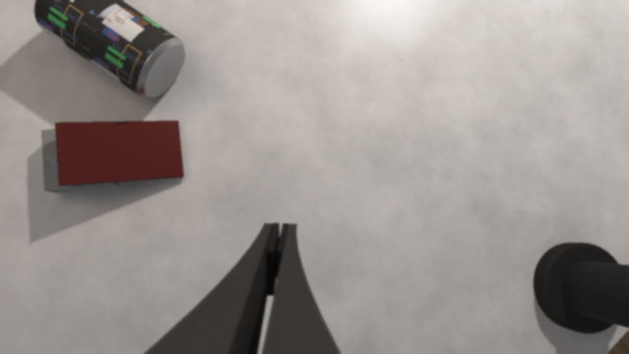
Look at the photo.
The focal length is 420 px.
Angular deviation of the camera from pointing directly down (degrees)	9
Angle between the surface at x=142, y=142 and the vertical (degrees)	71
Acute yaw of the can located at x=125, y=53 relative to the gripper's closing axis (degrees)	32
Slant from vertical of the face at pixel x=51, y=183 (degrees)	90
